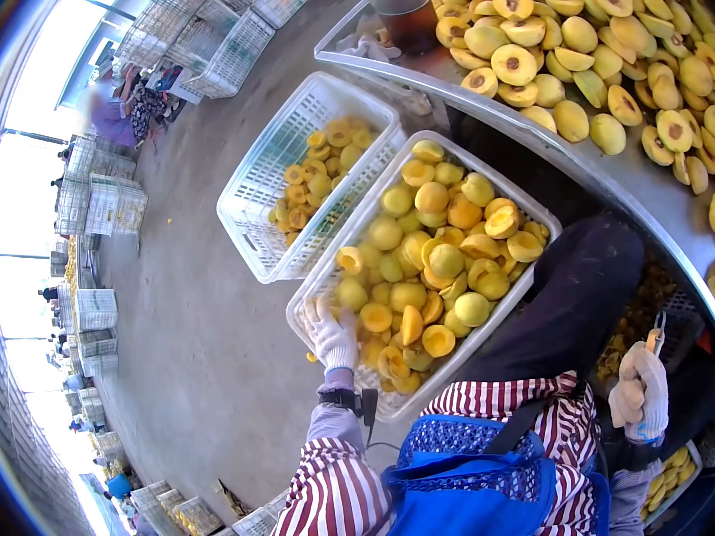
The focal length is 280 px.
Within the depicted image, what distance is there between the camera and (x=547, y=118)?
0.883ft

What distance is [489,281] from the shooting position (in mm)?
462

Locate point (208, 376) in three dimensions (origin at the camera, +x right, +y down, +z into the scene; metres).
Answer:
(-0.771, 0.552, 1.183)

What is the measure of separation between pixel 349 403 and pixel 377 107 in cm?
61.9

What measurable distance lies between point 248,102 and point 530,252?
145.5 cm

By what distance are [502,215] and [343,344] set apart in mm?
376

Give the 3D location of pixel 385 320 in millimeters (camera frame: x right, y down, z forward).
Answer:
(58, 110, 572)

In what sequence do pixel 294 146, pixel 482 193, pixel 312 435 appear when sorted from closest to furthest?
1. pixel 312 435
2. pixel 482 193
3. pixel 294 146

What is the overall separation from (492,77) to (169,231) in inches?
68.87

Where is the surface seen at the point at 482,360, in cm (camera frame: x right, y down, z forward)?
(17.3, 13.1, 34.3)

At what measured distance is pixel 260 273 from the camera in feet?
2.232

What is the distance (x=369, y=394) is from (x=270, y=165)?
0.713 m

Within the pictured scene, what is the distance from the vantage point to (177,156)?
1476mm

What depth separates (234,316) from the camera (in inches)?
42.46

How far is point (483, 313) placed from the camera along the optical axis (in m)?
0.440

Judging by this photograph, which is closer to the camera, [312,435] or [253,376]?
[312,435]

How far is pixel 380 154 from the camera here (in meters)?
0.596

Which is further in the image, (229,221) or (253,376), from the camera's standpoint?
(253,376)

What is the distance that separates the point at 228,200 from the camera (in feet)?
2.546

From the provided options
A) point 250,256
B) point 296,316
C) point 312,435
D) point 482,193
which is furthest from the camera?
point 250,256

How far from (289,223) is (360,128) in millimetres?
386

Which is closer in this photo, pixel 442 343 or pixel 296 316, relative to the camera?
pixel 442 343

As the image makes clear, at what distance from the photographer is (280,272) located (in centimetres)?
66.3
